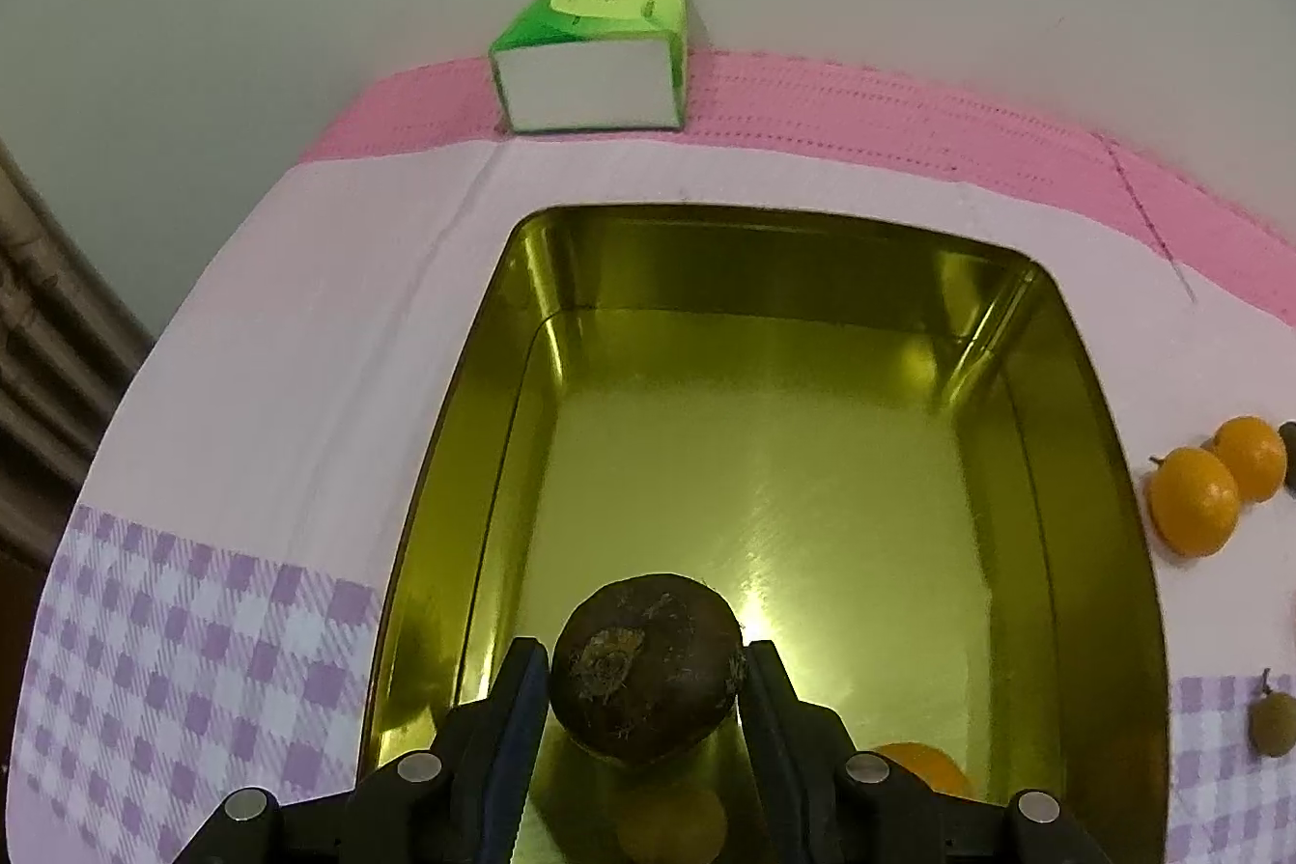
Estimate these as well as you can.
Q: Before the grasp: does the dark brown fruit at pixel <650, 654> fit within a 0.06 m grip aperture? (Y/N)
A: Y.
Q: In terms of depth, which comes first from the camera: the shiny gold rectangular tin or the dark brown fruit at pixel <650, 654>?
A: The dark brown fruit.
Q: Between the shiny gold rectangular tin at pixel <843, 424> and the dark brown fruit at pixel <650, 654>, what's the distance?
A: 0.111 m.
